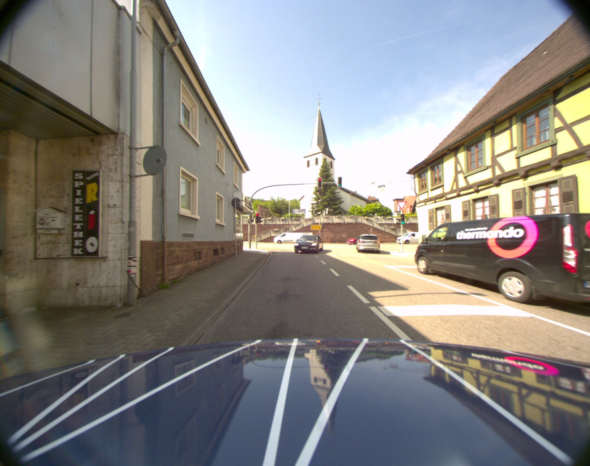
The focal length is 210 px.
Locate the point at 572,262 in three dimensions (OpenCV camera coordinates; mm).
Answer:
(4875, 487, 3658)

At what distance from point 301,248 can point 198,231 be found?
9726 mm

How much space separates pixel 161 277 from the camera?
17.5 feet

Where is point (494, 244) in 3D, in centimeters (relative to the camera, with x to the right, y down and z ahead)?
(495, 23, 517)

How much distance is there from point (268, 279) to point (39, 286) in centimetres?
528

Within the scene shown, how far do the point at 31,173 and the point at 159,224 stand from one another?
235cm

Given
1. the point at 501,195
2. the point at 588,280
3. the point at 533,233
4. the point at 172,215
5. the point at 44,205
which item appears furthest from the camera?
the point at 501,195

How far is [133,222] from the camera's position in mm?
4399

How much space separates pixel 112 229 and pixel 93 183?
2.79ft

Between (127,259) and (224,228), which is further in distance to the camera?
(224,228)

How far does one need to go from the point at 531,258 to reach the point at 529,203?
5.79 meters

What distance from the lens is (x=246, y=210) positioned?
46.0ft

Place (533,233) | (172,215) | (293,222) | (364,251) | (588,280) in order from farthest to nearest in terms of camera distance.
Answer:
(293,222) → (364,251) → (172,215) → (533,233) → (588,280)

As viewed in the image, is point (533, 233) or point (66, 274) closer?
point (66, 274)

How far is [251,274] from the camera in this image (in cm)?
792

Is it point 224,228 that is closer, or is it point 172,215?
point 172,215

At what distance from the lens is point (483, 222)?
10293mm

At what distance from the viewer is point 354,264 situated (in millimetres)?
10937

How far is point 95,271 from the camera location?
3.38 m

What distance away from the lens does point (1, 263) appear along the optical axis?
10.6 ft

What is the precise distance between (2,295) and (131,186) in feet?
8.29

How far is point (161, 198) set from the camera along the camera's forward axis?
5.43 m

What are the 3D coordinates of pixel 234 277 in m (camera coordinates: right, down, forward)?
(-2.19, 1.49, 7.38)
